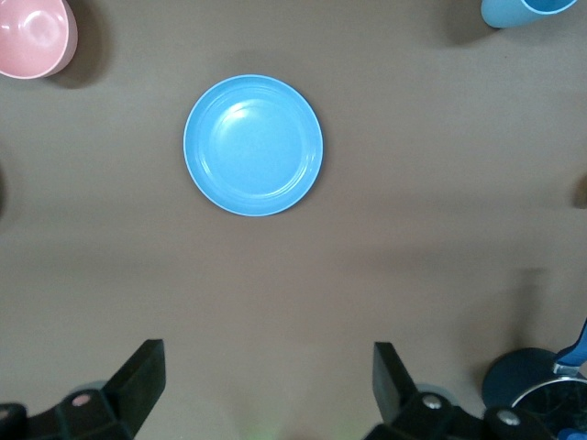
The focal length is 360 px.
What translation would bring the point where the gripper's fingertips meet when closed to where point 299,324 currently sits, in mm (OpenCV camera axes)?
(17, 112, 432)

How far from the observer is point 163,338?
60.9 centimetres

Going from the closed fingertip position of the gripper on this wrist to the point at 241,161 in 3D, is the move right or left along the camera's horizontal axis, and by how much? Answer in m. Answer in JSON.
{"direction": "left", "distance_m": 0.069}

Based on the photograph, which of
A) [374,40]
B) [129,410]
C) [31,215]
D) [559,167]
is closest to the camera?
[129,410]

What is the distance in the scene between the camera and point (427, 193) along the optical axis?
1.763 ft

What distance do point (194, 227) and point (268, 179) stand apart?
142 millimetres

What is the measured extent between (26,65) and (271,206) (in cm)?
39.0

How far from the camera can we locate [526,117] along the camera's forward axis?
507mm

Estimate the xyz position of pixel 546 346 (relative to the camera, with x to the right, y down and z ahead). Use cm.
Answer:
(42.5, 21.2, 59.7)

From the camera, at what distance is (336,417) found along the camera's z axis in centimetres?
64.1

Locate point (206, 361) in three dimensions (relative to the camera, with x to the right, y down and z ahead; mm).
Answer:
(-156, 245, 618)

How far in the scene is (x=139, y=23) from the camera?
19.22 inches

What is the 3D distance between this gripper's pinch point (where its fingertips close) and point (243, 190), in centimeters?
39.1

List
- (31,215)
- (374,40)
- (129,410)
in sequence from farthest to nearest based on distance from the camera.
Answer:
(31,215)
(374,40)
(129,410)

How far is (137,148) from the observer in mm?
530

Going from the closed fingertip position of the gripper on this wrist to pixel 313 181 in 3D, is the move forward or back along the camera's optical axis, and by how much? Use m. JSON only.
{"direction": "forward", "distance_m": 0.352}

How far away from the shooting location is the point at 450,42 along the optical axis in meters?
0.485

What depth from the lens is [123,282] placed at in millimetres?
585

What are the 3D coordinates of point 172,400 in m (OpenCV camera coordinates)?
(-0.223, 0.325, 0.640)

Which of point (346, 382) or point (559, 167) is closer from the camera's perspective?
point (559, 167)

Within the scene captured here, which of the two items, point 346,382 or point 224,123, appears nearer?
point 224,123

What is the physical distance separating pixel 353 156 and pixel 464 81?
18.6 centimetres

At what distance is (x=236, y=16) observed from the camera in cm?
48.3

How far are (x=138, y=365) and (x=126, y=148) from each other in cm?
47.9

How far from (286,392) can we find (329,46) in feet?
1.869

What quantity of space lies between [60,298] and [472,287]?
68.7 centimetres

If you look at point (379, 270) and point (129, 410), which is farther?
point (379, 270)
